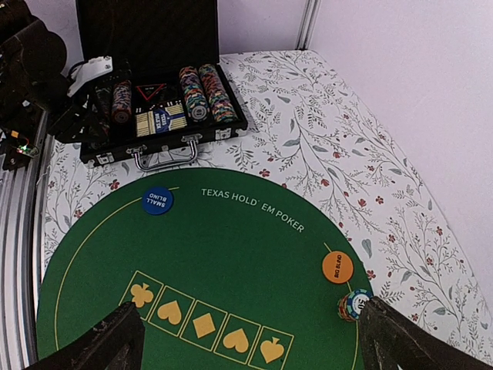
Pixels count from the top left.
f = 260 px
**Give the along-axis distance from the fingertip plane to the orange button at pixel (337, 267). Give it in metres. Answer in JSON.**
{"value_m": 0.20}

**The gripper needs to line up with the orange button at pixel (337, 267); what side-to-side move does that take (metres)? Answer in JSON. Count left as positive.**
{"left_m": -0.13}

